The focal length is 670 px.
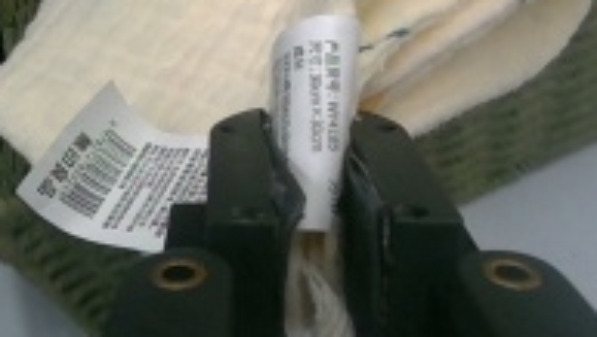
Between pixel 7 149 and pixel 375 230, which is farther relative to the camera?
pixel 7 149

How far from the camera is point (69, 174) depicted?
0.134 meters

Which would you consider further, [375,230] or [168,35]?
[168,35]

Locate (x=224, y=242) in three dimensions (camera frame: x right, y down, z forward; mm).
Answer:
(-9, 9, 79)

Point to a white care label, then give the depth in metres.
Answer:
(317, 88), 0.101 metres

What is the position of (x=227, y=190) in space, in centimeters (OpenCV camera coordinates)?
(-0.9, 0.3, 8.6)

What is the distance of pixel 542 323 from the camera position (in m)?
0.065

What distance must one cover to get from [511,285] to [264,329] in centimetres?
2.8

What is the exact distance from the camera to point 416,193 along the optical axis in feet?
0.273

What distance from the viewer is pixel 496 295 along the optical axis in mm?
69

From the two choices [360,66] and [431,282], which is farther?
[360,66]

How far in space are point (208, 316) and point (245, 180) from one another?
0.026 meters

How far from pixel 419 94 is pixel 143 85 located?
2.57 inches

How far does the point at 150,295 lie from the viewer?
0.068m

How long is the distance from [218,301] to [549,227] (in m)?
0.250

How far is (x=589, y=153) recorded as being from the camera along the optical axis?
30.9 cm

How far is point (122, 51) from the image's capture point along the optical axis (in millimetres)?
164

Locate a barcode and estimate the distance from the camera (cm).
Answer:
(106, 171), 13.4 cm

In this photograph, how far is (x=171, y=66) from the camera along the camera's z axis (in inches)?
6.29
